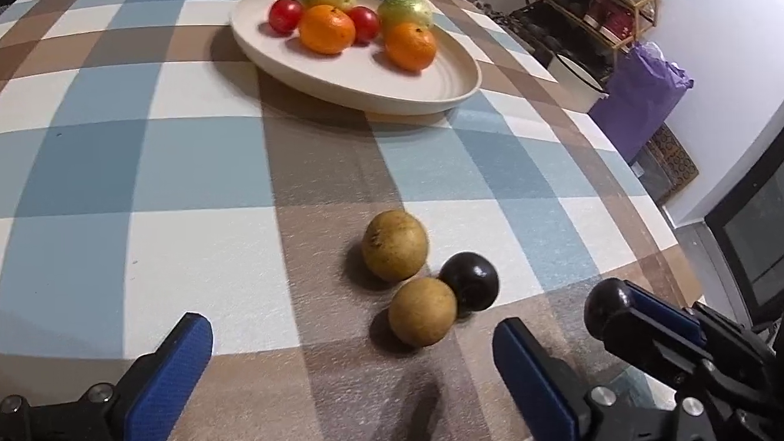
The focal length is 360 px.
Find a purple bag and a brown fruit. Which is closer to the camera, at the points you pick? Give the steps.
Purple bag: at (644, 87), depth ≈ 99.6 cm
Brown fruit: at (421, 313), depth ≈ 13.0 cm
Compare the depths: 13.0 < 99.6
Answer: brown fruit
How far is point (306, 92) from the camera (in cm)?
21.5
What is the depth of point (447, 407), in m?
0.132
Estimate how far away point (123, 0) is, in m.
0.270
